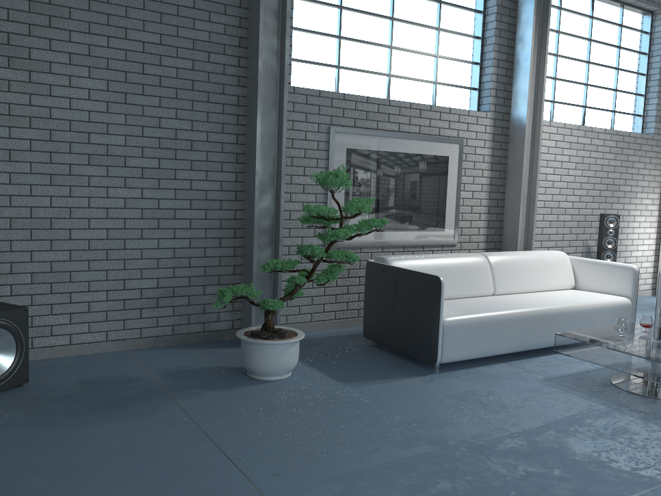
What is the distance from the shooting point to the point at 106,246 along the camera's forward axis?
13.8 ft

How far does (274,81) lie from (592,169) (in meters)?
4.14

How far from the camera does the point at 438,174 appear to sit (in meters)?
5.67

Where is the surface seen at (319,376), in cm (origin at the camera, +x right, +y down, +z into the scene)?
(-7, 83, 392)

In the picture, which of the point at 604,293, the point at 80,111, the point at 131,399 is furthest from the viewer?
the point at 604,293

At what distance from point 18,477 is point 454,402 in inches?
88.8

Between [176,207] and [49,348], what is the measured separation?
1.28m

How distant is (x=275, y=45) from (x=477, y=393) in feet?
9.23

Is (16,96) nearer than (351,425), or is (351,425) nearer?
(351,425)

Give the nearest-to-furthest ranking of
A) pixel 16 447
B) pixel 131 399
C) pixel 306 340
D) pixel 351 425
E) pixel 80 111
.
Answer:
pixel 16 447 → pixel 351 425 → pixel 131 399 → pixel 80 111 → pixel 306 340

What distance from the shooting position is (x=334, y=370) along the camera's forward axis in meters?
4.06

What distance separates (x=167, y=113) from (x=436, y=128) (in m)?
2.50

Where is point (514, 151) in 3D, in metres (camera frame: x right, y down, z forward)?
(1.80, -0.94, 5.92)

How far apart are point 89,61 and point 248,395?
2422 mm

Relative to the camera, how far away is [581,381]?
4.03 meters

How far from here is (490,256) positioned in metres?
5.16

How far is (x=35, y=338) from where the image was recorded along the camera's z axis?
4.03 meters

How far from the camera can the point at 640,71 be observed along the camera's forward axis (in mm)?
7446

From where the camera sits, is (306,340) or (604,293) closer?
(306,340)

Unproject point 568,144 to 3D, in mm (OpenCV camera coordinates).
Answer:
(2599, -1126, 6602)

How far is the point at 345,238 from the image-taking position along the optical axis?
372cm

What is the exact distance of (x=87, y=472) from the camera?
2.53m

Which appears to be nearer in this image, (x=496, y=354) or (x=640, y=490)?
(x=640, y=490)
